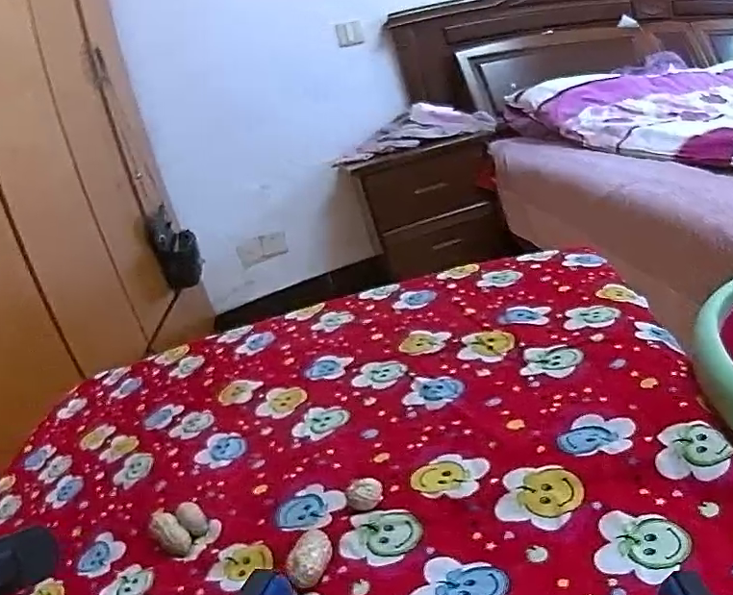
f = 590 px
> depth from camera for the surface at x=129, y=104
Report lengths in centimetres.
Approximately 181 cm.
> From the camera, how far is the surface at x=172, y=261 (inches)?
Approximately 67 in.
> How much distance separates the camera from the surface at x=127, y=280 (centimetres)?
Approximately 139 cm.
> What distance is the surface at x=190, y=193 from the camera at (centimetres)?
Approximately 207 cm.
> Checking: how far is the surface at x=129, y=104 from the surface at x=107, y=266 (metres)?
Approximately 0.81 m.
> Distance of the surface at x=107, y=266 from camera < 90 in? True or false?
True.
